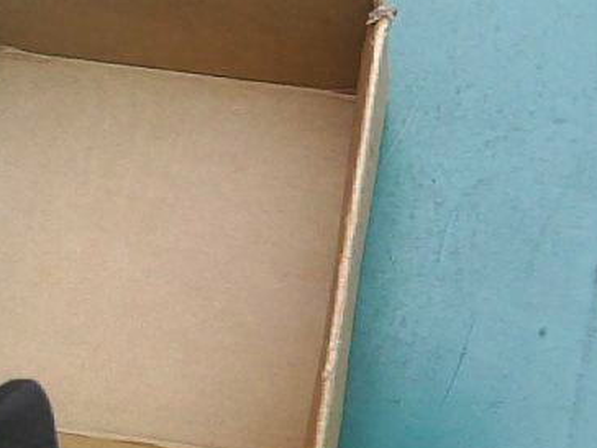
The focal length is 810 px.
What's the z-distance of pixel (x=543, y=335) from the camera, in m? Answer in JSON.

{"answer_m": 0.365}

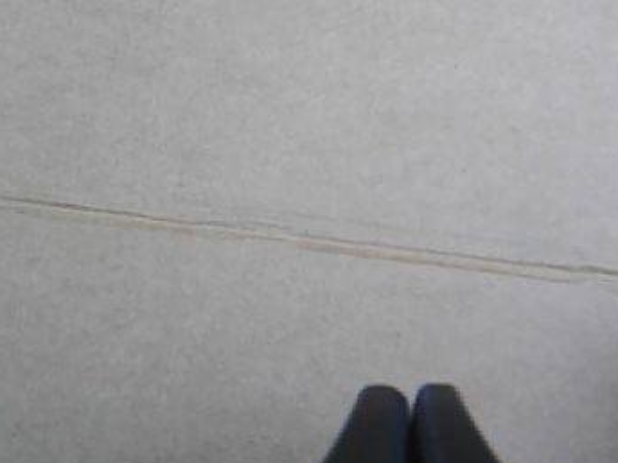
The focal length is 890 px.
What's the z-distance of pixel (x=185, y=9) from the camera, in m? Answer in JSON.

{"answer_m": 0.186}

